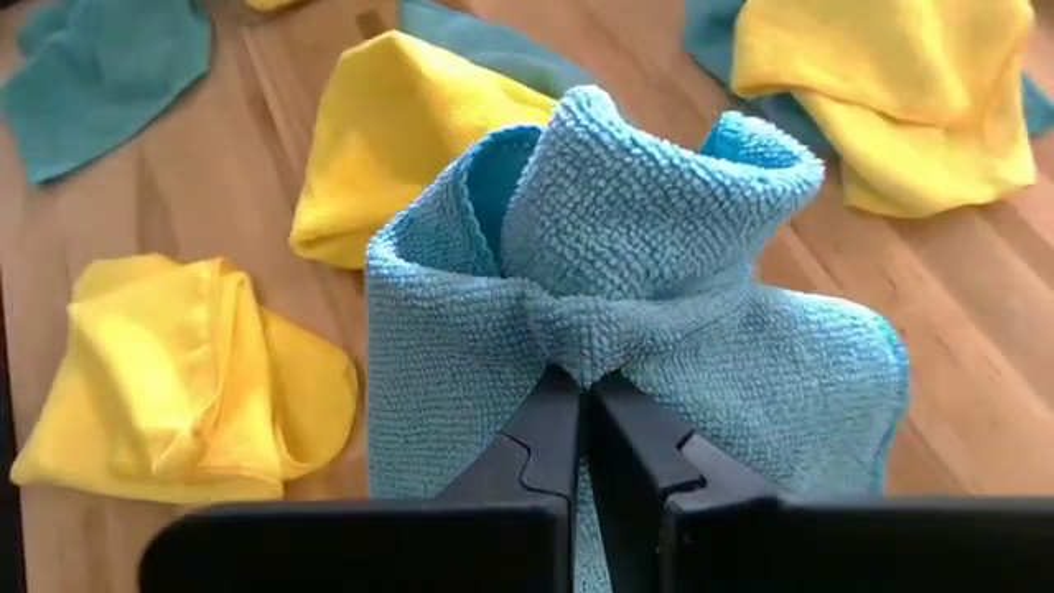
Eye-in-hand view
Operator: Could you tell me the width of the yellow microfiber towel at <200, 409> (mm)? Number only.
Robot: 181
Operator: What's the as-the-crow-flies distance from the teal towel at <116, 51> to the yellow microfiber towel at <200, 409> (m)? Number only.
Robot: 0.322
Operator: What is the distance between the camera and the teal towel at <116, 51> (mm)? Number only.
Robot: 420
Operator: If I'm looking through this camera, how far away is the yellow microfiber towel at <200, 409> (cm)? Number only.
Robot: 29.4
